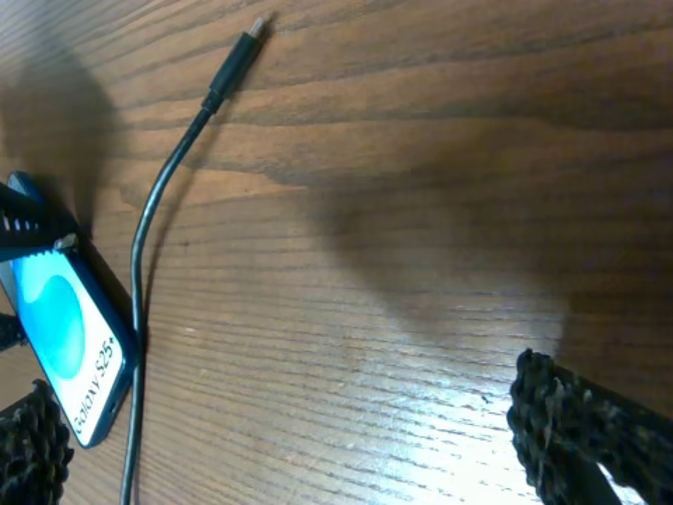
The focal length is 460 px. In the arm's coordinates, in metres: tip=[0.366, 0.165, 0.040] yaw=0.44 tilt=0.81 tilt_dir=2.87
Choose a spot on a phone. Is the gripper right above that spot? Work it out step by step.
Phone: at (82, 337)
Going straight down, the gripper lands at: (382, 377)
Gap right in the picture ≈ -0.155 m
Gap up in the picture ≈ 0.000 m
Picture right, in the arm's axes = (cos(yaw), sin(yaw)) = (cos(0.44), sin(0.44)) = (0.905, 0.426)
Picture up, in the arm's axes = (-sin(yaw), cos(yaw)) = (-0.426, 0.905)
Move = gap right × picture right + gap up × picture up = -0.155 × (0.905, 0.426) + 0.000 × (-0.426, 0.905) = (-0.140, -0.066) m
Goal = tip + move = (0.366, 0.165) + (-0.140, -0.066) = (0.226, 0.099) m
Length of the move = √((-0.140)² + (-0.066)²) = 0.155 m
Lined up (within 0.02 m)? 0.155 ≥ 0.02, so no
